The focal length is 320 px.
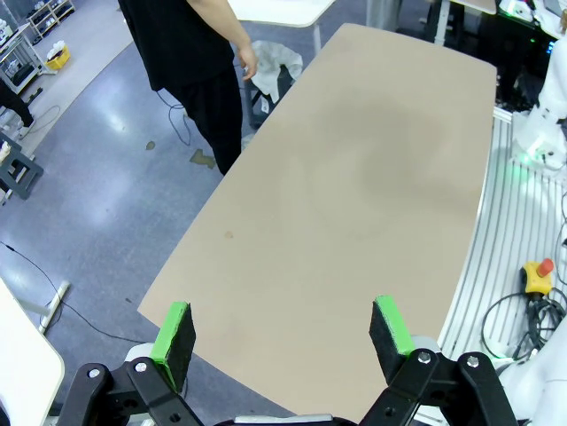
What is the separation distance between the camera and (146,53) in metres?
0.959

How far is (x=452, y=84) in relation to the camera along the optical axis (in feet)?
2.767

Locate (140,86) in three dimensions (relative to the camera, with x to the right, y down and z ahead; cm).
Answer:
(-129.3, -120.0, 255.9)

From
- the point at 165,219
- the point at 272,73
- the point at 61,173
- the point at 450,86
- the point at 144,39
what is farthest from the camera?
the point at 61,173

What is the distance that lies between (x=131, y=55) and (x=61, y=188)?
1.683 meters

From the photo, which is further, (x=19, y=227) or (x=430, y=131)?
(x=19, y=227)

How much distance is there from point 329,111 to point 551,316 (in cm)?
84.8

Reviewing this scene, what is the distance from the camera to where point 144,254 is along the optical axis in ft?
5.788

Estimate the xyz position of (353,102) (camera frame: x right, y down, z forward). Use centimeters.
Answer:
(20.1, -32.8, 85.3)

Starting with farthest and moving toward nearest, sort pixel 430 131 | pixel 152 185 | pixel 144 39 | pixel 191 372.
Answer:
pixel 152 185
pixel 191 372
pixel 144 39
pixel 430 131

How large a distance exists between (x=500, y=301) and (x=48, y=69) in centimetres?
504.4

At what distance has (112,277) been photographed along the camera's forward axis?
172.9 centimetres

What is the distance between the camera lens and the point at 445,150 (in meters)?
0.739

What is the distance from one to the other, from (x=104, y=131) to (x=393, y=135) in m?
2.435

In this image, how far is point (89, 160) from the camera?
2.239 m

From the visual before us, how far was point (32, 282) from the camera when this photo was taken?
5.925ft

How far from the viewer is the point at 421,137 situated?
0.768 metres

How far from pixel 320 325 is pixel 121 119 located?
2.513 m

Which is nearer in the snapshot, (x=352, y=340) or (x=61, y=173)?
(x=352, y=340)

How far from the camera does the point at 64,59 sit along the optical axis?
3.180 metres

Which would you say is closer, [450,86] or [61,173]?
[450,86]

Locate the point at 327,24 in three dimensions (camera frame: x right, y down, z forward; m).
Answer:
(0.410, -1.782, 2.564)

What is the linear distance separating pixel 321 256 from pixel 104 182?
2005 millimetres
